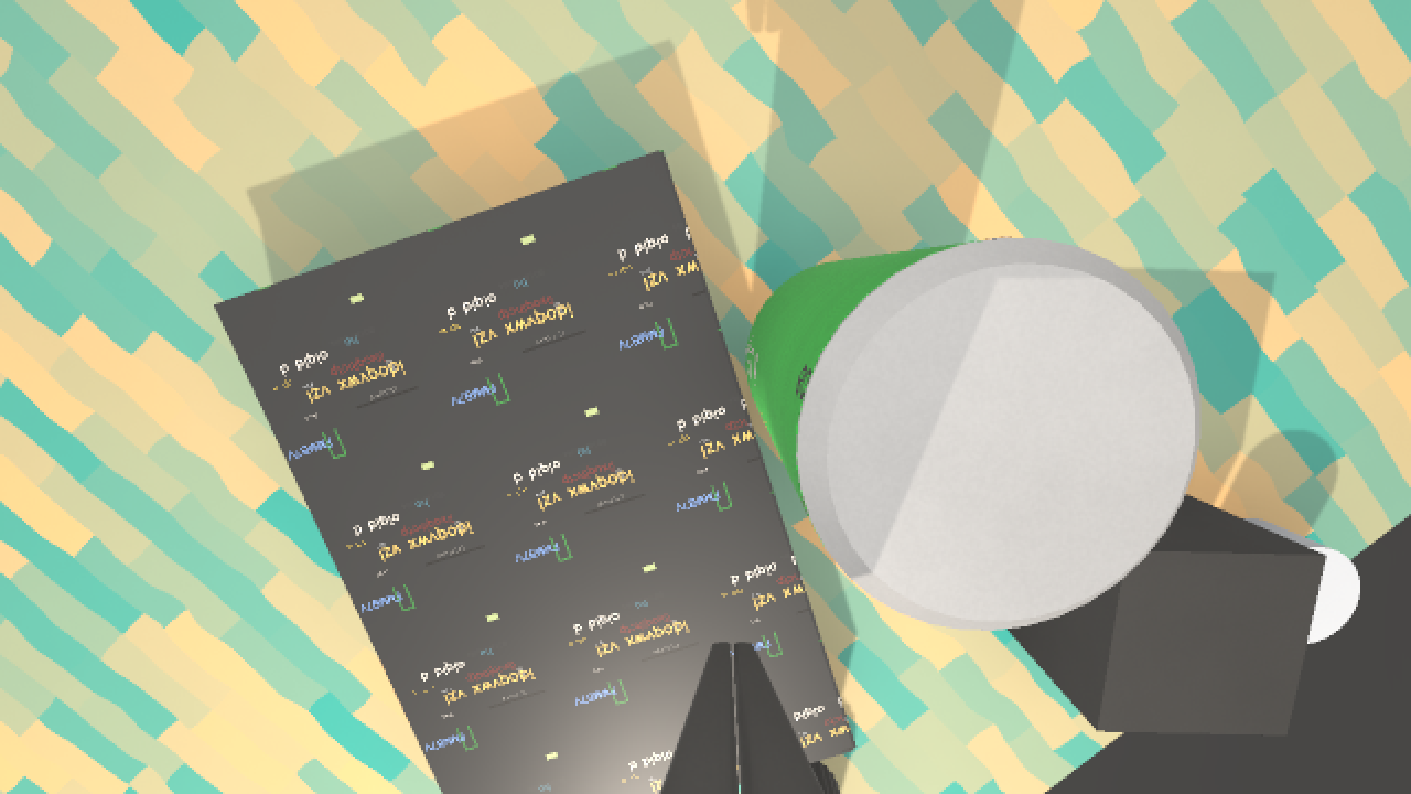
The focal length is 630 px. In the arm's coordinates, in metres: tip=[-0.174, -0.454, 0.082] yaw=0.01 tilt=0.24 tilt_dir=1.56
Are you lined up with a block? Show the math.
Block: at (1189, 631)
Where the gripper would land: (719, 513)
Offset right in the image: about 0.132 m
Offset up in the image: about -0.023 m
Image right, in the arm's axes = (cos(yaw), sin(yaw)) = (cos(0.01), sin(0.01)) = (1.000, 0.010)
Image up, in the arm's axes = (-sin(yaw), cos(yaw)) = (-0.010, 1.000)
Move = offset right * image right + offset up * image up = 0.132 * (1.000, 0.010) + (-0.023) * (-0.010, 1.000) = (0.132, -0.022) m
Goal = tip + move = (-0.174, -0.454) + (0.132, -0.022) = (-0.042, -0.476) m
Length of the move = sqrt(0.132^2 + (-0.022)^2) = 0.134 m
Lined up (within 0.02 m)? 0.134 >= 0.02, so no
